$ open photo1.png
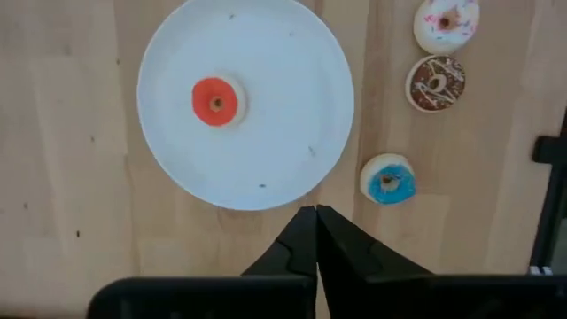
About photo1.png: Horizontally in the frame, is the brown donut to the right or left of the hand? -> right
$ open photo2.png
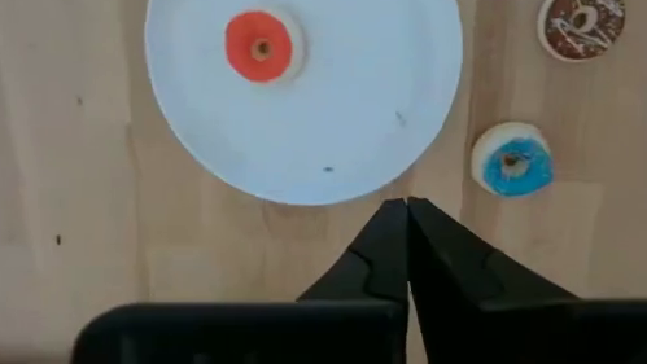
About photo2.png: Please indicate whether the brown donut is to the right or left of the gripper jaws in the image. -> right
